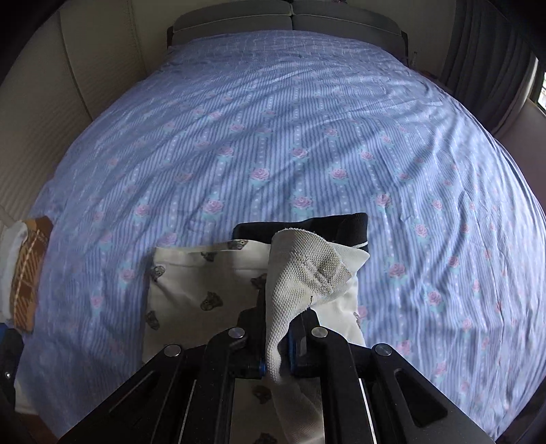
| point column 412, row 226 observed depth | 0.225 meters |
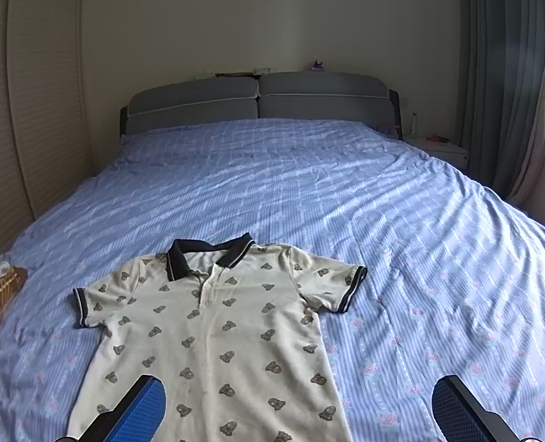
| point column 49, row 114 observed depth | 1.743 meters |
